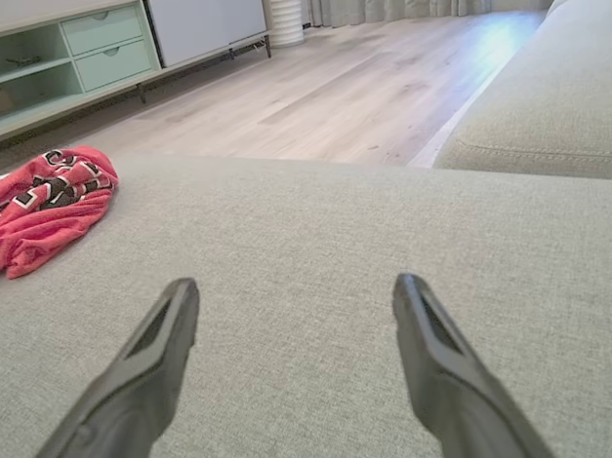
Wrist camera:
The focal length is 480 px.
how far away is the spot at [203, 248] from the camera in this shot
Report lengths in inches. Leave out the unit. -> 13.4
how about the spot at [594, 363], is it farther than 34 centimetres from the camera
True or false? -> False.
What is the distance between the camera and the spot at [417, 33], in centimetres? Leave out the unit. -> 307.4
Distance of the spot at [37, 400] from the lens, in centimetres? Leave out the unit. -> 24.3
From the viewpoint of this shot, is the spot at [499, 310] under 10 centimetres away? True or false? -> False.
